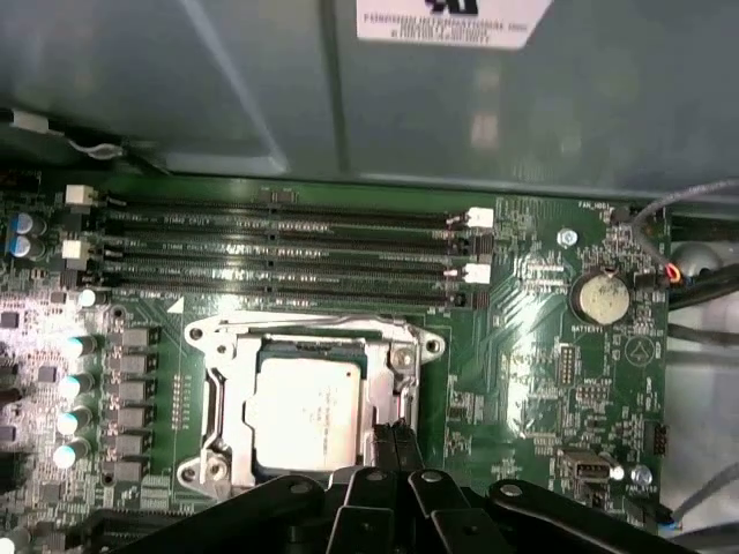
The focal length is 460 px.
viewer distance to the point at column 303, row 413	17.4 cm
depth at the point at column 331, row 189	18.2 cm
range to the point at column 519, row 261	18.4 cm
